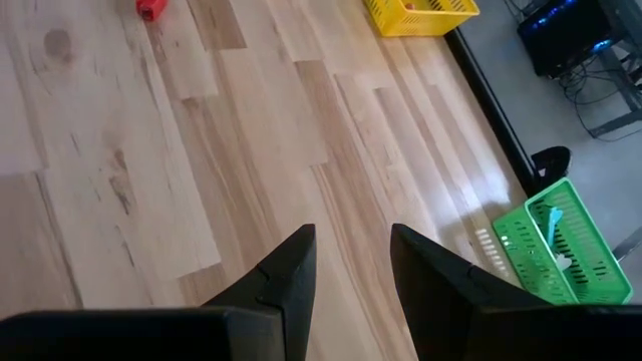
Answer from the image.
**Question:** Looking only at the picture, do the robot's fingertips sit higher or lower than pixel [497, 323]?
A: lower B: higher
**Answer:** B: higher

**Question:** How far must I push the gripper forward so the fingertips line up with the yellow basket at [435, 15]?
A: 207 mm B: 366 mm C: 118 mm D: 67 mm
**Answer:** B: 366 mm

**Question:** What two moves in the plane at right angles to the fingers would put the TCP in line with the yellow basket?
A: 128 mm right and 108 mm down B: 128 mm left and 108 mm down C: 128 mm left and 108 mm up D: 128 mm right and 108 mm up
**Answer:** D: 128 mm right and 108 mm up

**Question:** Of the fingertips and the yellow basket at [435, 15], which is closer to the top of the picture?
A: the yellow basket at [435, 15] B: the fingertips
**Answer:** A: the yellow basket at [435, 15]

